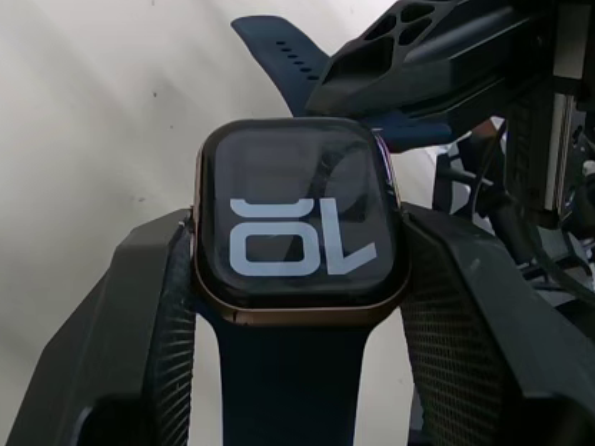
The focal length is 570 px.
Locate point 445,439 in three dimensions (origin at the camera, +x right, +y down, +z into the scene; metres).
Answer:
(0.020, 0.029, 0.080)

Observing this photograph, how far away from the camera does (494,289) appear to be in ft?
0.231

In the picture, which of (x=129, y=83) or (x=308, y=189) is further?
(x=129, y=83)

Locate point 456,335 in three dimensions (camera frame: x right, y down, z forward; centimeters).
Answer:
(1.9, 1.4, 7.3)

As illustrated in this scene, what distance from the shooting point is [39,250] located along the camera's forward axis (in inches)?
5.84

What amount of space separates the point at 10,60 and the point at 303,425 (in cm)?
13.4

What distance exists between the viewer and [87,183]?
6.58 inches

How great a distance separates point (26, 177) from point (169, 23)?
10.1 cm

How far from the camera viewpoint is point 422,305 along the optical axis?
88 mm

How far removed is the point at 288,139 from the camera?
0.103 m

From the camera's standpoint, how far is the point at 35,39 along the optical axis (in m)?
0.166

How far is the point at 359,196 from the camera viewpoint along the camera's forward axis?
0.316 feet

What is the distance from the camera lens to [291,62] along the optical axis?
171 millimetres

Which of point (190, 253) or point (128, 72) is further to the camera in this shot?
point (128, 72)

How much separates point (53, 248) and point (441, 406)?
0.114 metres

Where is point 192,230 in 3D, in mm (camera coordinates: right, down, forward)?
(-18, 1, 94)

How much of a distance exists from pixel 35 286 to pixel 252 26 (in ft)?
0.375

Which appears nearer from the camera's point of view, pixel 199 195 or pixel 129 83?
pixel 199 195

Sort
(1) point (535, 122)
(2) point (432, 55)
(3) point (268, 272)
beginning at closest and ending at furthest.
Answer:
(3) point (268, 272) < (2) point (432, 55) < (1) point (535, 122)

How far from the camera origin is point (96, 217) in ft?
0.545

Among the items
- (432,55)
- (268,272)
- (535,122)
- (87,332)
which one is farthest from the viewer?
(535,122)

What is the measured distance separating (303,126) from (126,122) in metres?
0.103

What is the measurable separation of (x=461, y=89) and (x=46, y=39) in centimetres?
12.8
